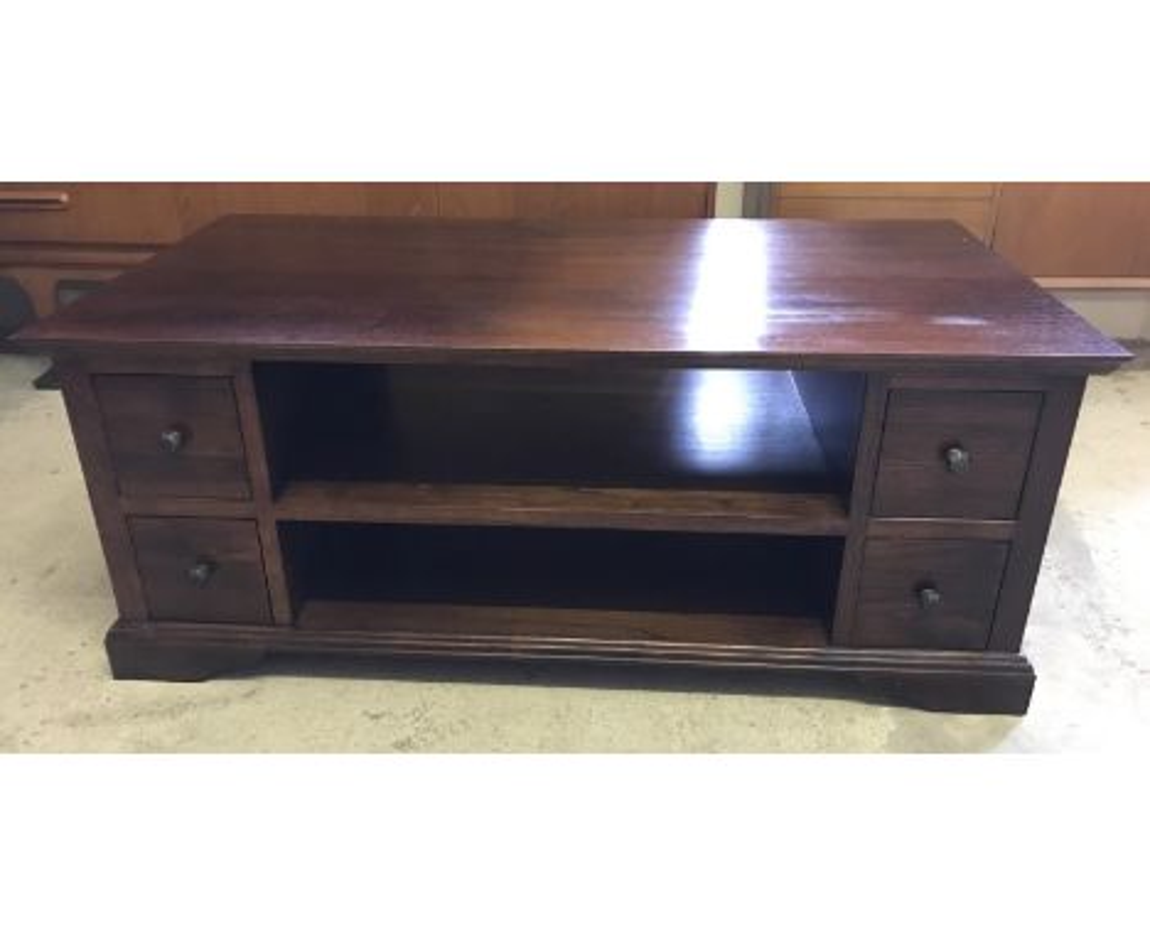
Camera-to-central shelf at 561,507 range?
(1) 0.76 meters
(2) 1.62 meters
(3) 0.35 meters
2
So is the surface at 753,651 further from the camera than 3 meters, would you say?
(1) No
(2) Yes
1
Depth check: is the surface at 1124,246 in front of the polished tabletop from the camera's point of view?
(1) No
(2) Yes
1
